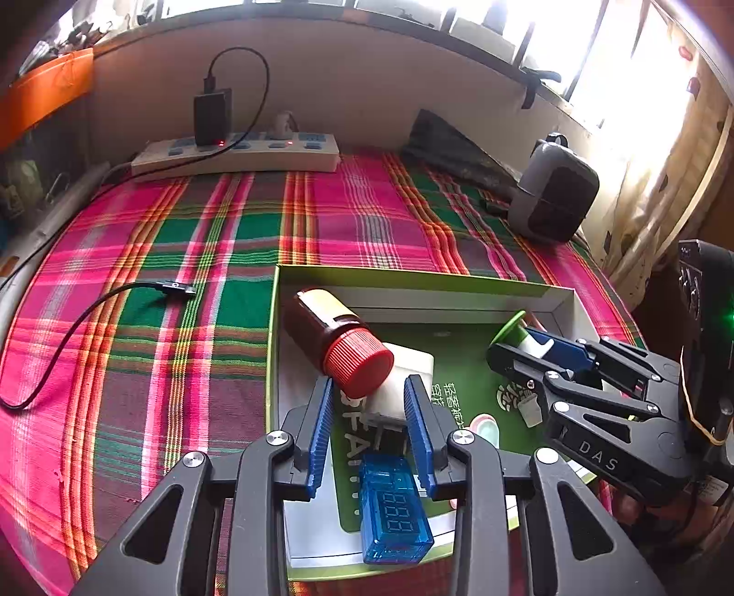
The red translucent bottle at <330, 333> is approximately 2.9 cm in width.
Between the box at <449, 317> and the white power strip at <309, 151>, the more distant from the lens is the white power strip.
